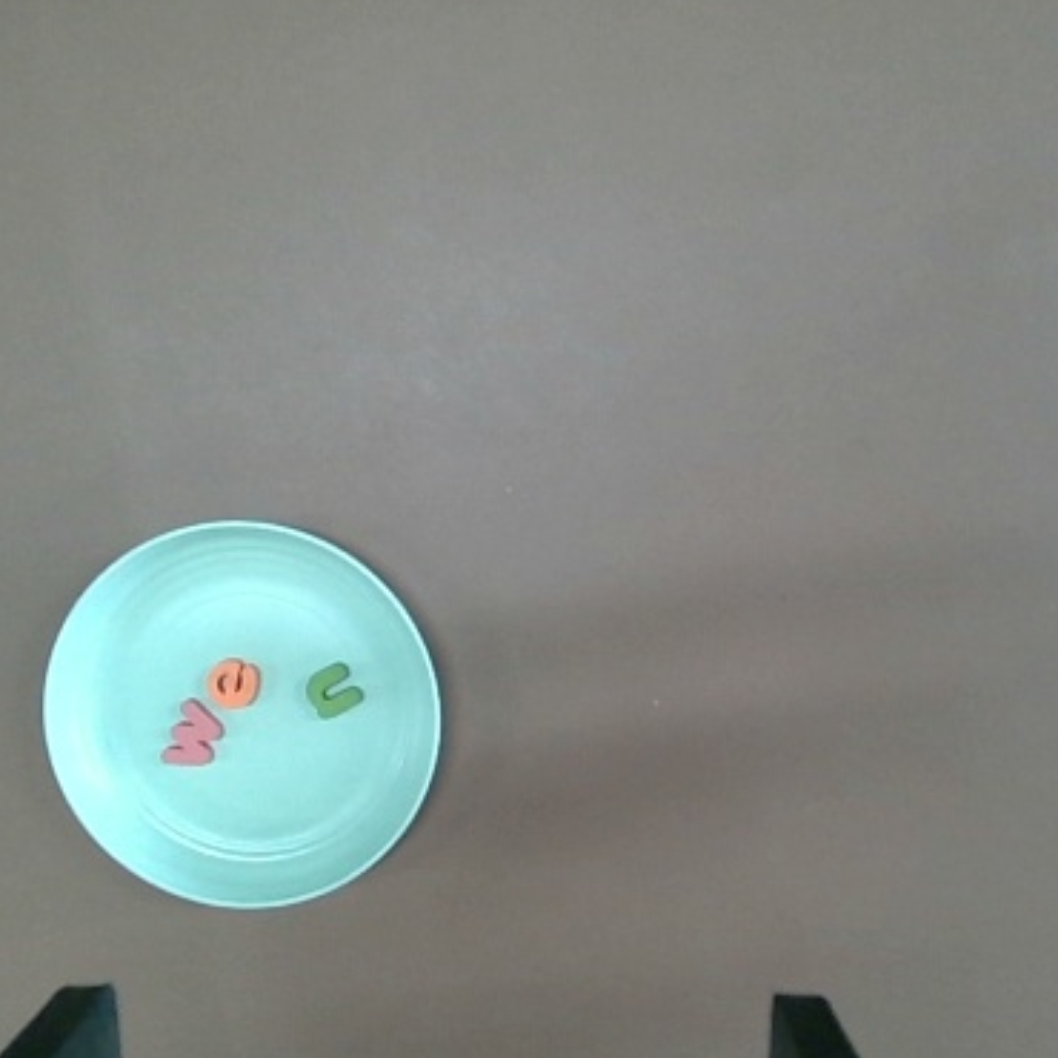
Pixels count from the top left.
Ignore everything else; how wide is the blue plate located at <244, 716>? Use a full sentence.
Width-wise, the blue plate located at <244, 716> comes in at 199 mm.
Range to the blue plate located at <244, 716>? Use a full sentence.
The camera is separated from the blue plate located at <244, 716> by 574 mm.
